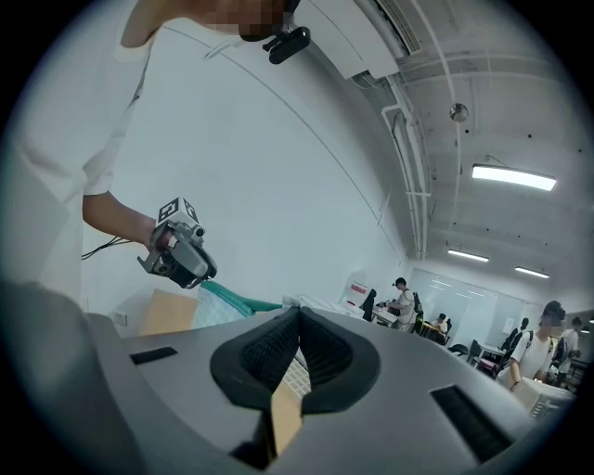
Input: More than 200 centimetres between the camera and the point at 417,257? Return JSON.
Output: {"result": true}
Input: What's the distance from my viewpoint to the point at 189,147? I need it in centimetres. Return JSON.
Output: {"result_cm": 55}
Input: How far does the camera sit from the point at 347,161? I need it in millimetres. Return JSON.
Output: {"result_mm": 1331}
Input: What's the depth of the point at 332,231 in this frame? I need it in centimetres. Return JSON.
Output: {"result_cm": 138}
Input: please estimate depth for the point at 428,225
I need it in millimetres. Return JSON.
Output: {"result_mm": 3325}
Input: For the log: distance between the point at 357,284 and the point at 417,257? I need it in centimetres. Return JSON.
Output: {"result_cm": 414}
